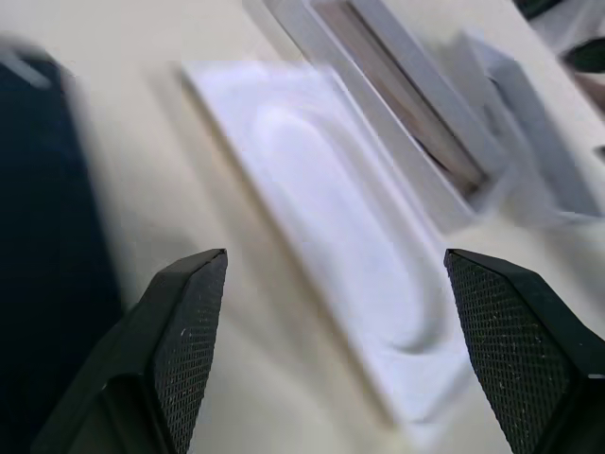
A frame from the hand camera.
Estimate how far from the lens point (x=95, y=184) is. 12.1 cm
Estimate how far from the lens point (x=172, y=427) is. 6.3 cm
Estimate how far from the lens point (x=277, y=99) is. 19.1 cm
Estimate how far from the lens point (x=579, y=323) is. 6.2 cm
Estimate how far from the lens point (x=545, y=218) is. 27.1 cm
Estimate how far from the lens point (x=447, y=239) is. 21.5 cm
